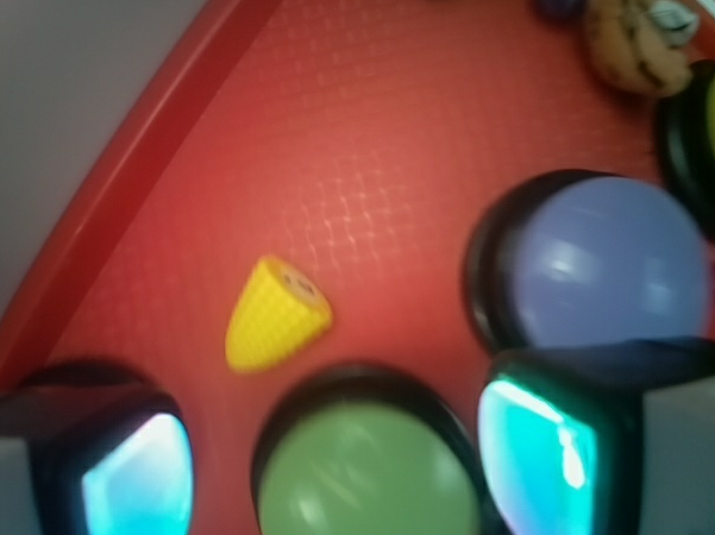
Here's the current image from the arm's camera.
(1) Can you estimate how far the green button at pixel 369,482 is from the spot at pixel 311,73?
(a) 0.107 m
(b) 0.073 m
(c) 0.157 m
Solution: (c) 0.157 m
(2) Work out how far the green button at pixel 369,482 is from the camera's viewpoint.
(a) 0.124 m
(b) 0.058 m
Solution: (a) 0.124 m
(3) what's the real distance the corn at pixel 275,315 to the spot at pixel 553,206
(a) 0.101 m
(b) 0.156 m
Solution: (a) 0.101 m
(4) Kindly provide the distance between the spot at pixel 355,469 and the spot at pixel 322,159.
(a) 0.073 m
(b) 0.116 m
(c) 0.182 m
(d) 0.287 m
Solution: (b) 0.116 m
